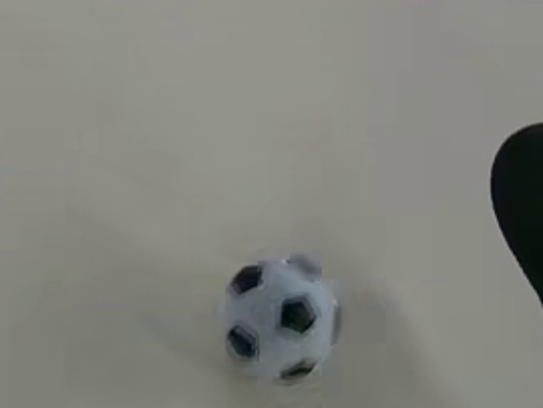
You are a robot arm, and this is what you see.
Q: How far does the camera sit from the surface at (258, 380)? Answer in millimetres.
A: Roughly 153 mm from the viewpoint.
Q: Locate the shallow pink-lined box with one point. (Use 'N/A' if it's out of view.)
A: N/A
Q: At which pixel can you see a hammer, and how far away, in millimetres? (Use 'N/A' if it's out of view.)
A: N/A
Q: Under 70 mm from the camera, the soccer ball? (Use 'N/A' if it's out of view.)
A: no
